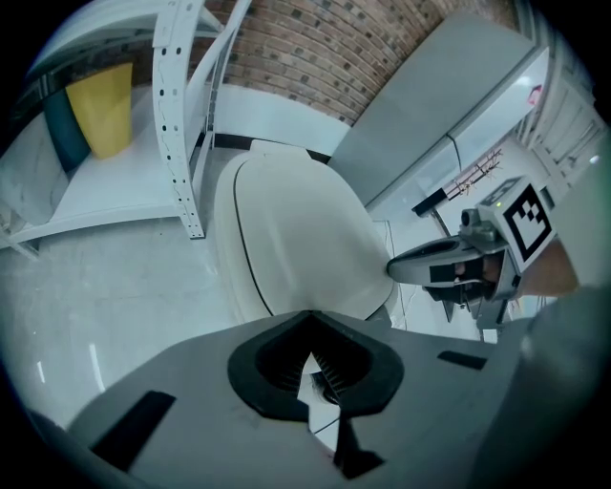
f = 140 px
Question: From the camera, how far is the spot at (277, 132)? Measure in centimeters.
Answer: 74.4 centimeters

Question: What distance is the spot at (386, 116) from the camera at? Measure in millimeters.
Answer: 590 millimeters

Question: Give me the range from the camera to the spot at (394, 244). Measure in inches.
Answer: 40.7 inches

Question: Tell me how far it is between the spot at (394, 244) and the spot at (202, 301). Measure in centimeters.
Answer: 122.2 centimeters

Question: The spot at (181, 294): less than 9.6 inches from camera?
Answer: no

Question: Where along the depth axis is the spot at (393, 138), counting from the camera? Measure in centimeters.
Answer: 59.3 centimeters

